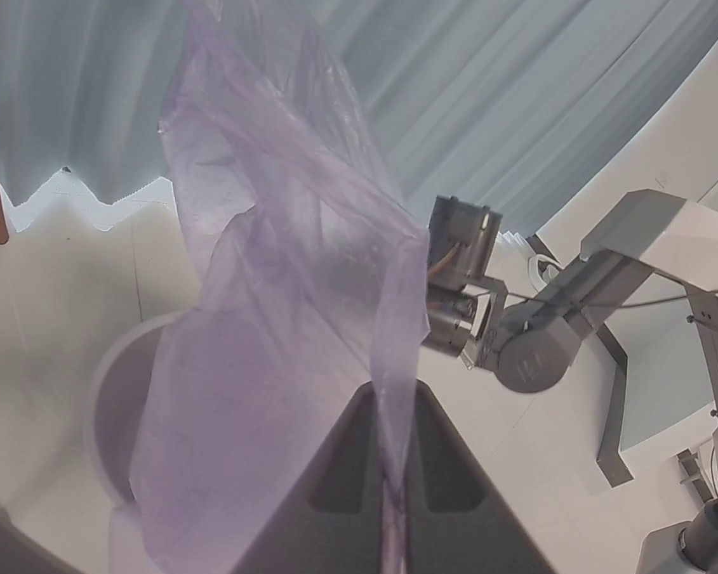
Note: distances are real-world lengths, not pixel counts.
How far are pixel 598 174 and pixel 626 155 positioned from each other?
0.23 meters

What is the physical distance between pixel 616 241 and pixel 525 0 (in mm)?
675

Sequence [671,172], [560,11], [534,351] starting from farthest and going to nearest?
1. [671,172]
2. [560,11]
3. [534,351]

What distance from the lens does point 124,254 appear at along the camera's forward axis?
0.57 meters

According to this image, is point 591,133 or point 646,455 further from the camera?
point 591,133

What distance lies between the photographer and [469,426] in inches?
32.68

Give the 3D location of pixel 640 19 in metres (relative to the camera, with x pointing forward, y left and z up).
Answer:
(0.623, -0.952, 0.841)

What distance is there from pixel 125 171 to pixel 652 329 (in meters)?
2.57

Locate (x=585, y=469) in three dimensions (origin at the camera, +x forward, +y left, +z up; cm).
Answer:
(99.6, -78.7, -70.6)

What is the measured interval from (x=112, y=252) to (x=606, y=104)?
1746mm

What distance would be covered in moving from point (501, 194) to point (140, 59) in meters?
1.39

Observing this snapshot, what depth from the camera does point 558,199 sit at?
5.969ft

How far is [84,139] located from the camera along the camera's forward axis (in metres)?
0.46

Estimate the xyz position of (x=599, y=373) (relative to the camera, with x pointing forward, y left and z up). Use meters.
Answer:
(1.593, -1.321, -0.548)

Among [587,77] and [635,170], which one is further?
[635,170]

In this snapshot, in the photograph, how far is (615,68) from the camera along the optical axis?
81.8 centimetres

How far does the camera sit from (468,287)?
0.23 metres

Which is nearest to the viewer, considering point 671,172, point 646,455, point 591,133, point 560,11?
point 560,11

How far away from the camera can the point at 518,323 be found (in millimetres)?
214

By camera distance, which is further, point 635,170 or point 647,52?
point 635,170

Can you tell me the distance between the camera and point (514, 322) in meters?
0.22

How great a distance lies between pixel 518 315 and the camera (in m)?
0.22

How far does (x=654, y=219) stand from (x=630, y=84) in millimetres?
1475
